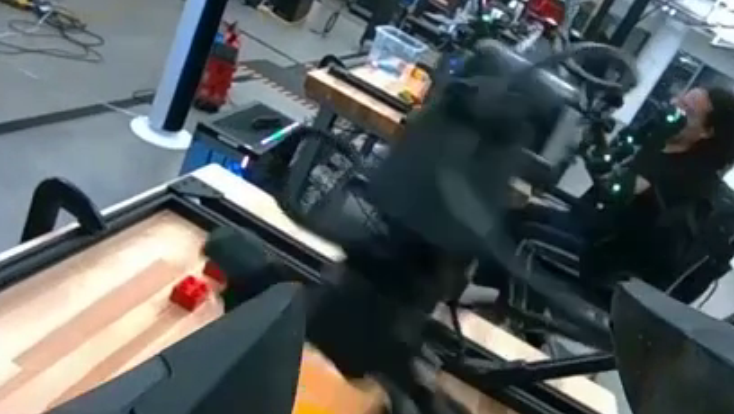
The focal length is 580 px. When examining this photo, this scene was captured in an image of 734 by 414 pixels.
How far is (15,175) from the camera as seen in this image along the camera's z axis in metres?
2.305

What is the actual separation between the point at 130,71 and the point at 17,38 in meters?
0.583

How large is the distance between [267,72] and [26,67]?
1561mm

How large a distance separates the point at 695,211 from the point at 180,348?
2.183 m

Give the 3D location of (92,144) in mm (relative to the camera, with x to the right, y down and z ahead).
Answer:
(-1237, -281, 2737)

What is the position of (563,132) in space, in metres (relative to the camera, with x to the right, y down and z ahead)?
(0.110, -0.042, 0.318)

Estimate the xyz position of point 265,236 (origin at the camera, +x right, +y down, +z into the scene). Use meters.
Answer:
(-0.144, 0.043, 0.852)

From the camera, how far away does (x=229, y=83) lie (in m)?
3.553

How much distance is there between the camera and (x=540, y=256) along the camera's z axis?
2.102m

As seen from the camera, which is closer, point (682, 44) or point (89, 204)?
point (89, 204)

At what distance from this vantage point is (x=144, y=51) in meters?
3.998

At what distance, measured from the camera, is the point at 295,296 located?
0.101 metres

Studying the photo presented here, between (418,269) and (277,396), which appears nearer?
(277,396)

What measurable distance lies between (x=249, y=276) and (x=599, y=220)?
1.913 metres

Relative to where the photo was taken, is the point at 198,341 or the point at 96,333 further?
the point at 96,333

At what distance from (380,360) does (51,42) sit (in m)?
3.841

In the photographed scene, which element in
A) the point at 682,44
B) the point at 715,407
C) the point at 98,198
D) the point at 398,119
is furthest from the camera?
the point at 682,44

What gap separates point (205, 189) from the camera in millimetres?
889

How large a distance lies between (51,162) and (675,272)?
246.0cm

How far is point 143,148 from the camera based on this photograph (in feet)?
9.520

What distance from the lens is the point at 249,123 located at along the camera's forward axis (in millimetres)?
2145

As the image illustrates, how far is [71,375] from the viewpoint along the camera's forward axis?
1.770 ft

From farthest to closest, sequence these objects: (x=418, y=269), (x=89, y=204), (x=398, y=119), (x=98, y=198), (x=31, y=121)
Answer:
(x=31, y=121) → (x=98, y=198) → (x=398, y=119) → (x=89, y=204) → (x=418, y=269)
